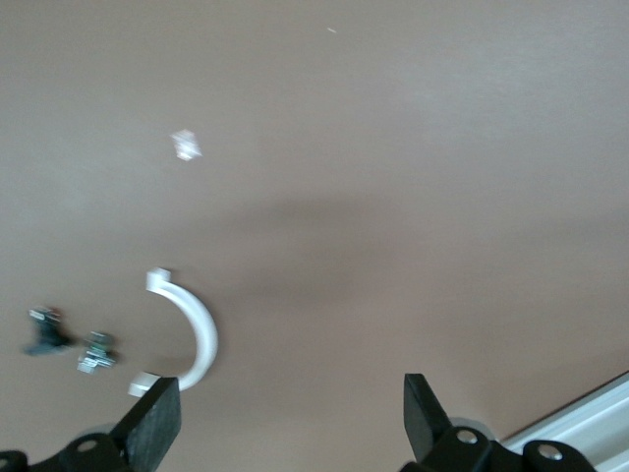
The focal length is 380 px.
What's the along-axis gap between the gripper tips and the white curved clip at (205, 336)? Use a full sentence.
In the gripper's forward direction, the gap from the tips to the white curved clip at (205, 336) measures 13.3 in.
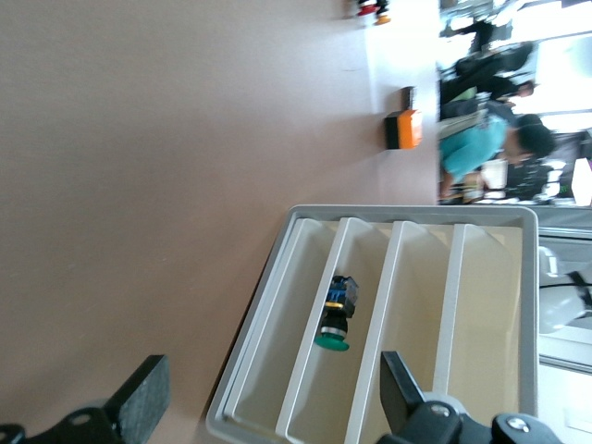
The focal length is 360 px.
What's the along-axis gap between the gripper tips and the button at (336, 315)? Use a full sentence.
In the gripper's forward direction, the gap from the tips to the button at (336, 315) measures 8.7 in.
